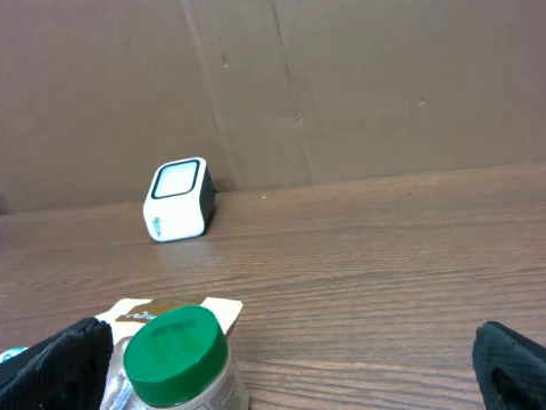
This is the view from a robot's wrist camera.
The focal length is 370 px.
* **the jar forward separation from the fingertips along the gripper's axis:** 4 inches
* **finger alignment to the jar:** Left by 3 inches and down by 4 inches
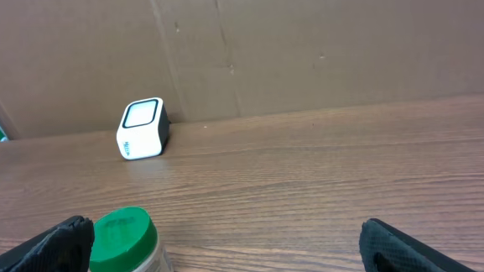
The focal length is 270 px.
* **the jar forward separation from the fingertips along the gripper's axis:** 4 inches
* **finger alignment to the jar:** Left by 3 inches and down by 5 inches
